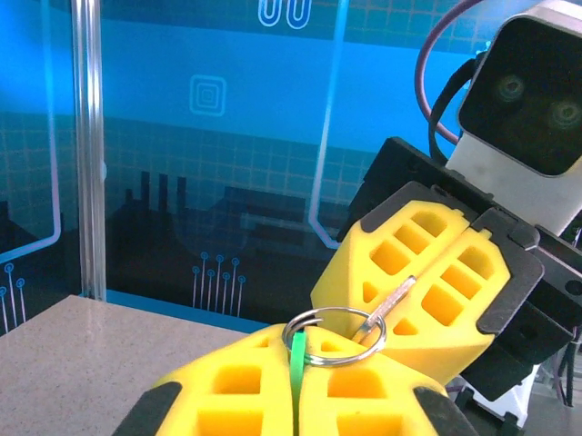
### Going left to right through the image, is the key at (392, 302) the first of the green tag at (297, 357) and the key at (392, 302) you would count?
no

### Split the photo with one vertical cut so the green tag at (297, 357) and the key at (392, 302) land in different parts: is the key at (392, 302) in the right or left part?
right

